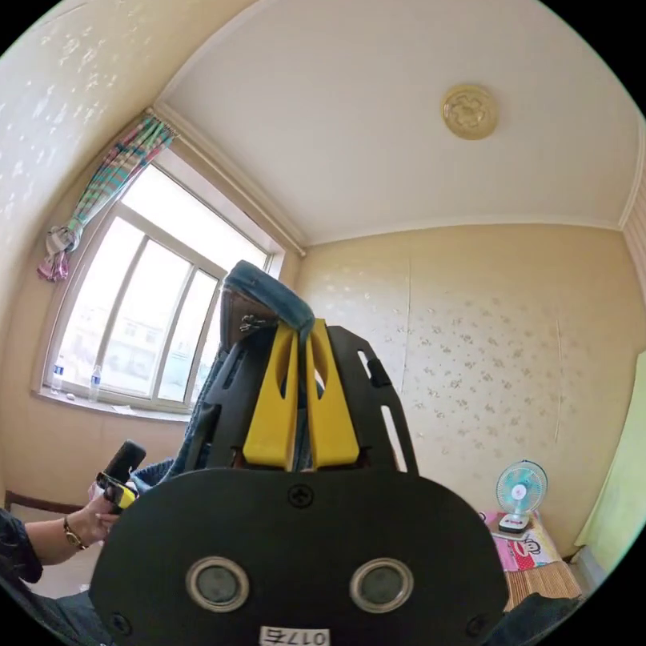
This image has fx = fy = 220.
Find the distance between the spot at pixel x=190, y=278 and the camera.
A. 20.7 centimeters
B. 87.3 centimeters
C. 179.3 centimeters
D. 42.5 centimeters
C. 179.3 centimeters
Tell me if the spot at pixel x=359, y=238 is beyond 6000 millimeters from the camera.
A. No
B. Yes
A. No
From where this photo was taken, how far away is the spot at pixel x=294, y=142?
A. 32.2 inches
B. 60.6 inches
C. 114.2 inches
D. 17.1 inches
B. 60.6 inches
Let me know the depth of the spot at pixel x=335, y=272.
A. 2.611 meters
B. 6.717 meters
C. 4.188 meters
A. 2.611 meters
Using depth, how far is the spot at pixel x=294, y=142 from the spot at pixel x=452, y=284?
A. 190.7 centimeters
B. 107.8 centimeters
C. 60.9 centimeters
A. 190.7 centimeters
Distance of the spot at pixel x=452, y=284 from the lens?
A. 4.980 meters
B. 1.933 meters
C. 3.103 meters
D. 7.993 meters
B. 1.933 meters
